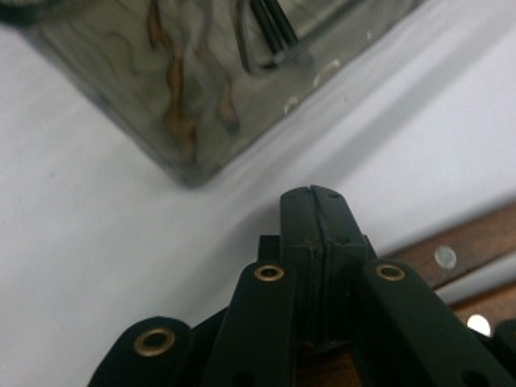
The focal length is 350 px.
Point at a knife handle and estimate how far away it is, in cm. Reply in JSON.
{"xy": [463, 247], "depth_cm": 10.8}
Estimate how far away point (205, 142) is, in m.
0.101
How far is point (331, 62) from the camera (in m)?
0.120
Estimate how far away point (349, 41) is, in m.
0.118
